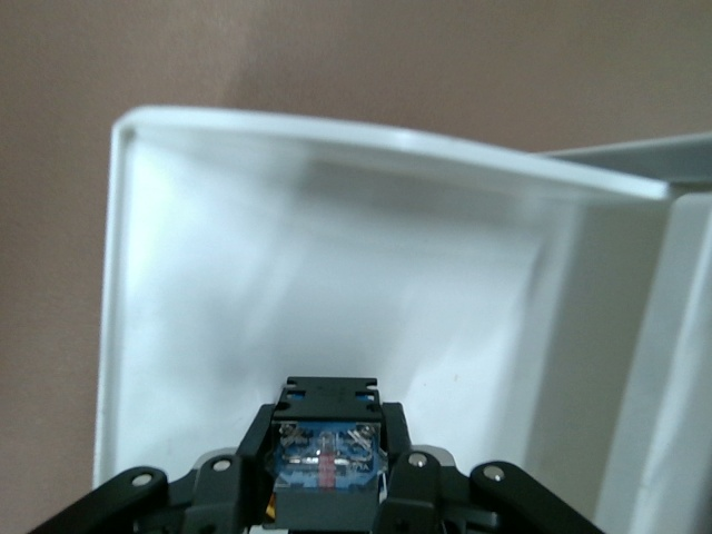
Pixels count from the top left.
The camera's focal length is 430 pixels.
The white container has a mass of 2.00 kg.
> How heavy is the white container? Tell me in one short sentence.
The white container has a mass of 2.00 kg.
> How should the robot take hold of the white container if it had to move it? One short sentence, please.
Grip it gently by its rim and keep it level while lifting.
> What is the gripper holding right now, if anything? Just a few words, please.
Nothing that can be seen
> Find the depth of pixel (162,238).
roughly 195 millimetres
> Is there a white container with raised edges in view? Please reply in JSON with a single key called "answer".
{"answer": "yes"}
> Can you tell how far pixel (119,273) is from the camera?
roughly 192 millimetres
